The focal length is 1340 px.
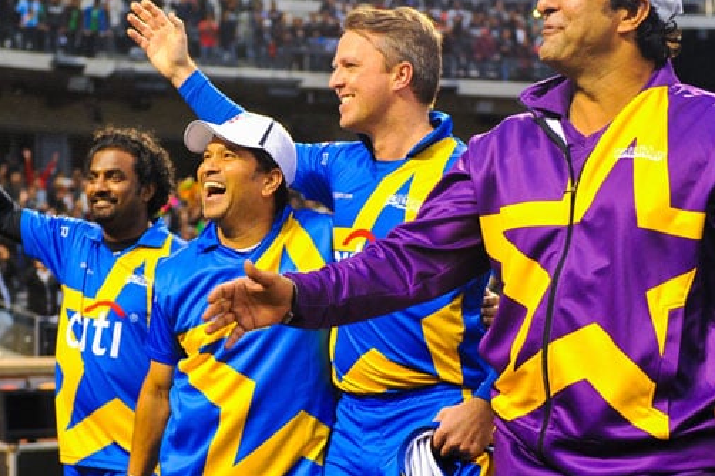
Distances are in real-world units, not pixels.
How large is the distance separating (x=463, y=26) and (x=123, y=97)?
870 centimetres

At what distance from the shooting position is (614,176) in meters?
2.82

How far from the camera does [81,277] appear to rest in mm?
5460

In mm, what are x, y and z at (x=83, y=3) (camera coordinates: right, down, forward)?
(-5433, -4643, 26551)

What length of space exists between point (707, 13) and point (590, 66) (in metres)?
33.0

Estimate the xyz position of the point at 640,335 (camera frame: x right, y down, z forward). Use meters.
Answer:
(0.58, 0.20, 2.72)

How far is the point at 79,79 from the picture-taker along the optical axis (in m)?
26.7

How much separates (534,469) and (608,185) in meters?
0.62

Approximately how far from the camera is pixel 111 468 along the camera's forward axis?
515cm

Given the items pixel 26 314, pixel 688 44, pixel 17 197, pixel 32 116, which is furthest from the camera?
pixel 688 44

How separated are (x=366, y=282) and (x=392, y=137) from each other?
1481 mm

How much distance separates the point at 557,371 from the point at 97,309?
2.94m

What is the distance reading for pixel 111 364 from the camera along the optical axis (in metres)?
5.22

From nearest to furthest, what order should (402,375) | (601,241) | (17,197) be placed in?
(601,241) < (402,375) < (17,197)

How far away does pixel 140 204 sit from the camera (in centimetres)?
562

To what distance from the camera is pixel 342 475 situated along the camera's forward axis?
4115mm

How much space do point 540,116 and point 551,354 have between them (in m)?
0.58

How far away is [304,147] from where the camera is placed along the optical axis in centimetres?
474

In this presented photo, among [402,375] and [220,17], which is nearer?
[402,375]

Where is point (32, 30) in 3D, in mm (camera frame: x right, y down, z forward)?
(-6168, -3928, 25415)

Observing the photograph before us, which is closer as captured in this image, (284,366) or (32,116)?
(284,366)

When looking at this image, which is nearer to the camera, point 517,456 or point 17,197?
point 517,456

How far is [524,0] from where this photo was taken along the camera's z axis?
33.9 metres
